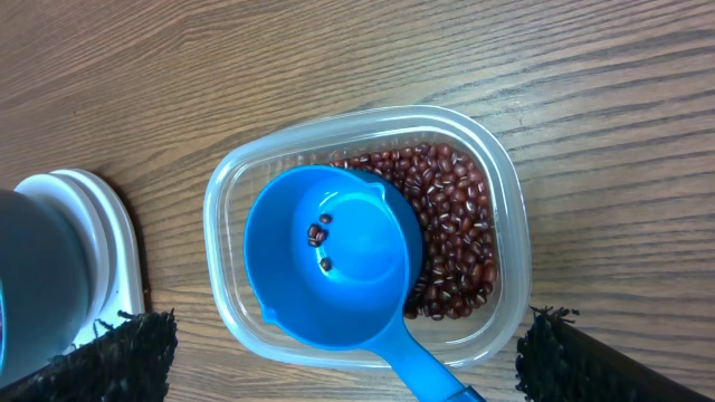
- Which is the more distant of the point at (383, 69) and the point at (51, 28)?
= point at (51, 28)
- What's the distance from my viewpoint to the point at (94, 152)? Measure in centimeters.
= 34.0
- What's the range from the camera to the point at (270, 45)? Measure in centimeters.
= 26.2
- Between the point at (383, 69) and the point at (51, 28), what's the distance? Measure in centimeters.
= 35.1
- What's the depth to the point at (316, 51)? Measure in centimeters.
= 24.9
